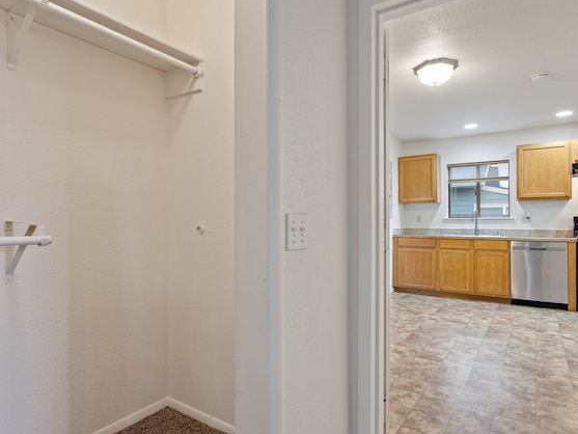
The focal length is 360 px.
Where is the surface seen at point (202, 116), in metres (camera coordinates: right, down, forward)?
(-0.50, -0.58, 2.11)

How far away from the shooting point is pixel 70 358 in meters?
1.84

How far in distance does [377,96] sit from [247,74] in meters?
0.62

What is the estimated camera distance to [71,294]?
6.07ft

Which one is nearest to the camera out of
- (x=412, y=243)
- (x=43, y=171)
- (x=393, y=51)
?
(x=43, y=171)

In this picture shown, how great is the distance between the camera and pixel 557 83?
346 centimetres

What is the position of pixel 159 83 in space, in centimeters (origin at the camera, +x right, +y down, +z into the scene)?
(-80, -82, 225)

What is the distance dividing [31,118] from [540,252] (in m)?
5.45

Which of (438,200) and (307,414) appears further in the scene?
(438,200)

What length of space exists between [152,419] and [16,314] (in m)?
0.98

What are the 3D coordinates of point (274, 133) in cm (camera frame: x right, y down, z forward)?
(-4, -24, 106)

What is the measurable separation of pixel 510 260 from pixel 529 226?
83 centimetres

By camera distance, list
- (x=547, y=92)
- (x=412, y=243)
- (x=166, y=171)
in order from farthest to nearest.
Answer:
(x=412, y=243)
(x=547, y=92)
(x=166, y=171)

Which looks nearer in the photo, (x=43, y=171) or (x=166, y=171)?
(x=43, y=171)

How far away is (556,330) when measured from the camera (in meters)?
3.73

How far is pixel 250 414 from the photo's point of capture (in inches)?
42.4

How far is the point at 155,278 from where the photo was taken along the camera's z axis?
2238 mm

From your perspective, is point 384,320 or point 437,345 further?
point 437,345

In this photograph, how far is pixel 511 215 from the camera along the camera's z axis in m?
5.45

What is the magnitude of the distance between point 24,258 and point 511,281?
5350 mm

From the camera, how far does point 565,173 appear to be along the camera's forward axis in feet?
15.6

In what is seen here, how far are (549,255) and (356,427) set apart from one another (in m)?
4.44

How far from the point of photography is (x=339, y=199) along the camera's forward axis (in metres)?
1.42
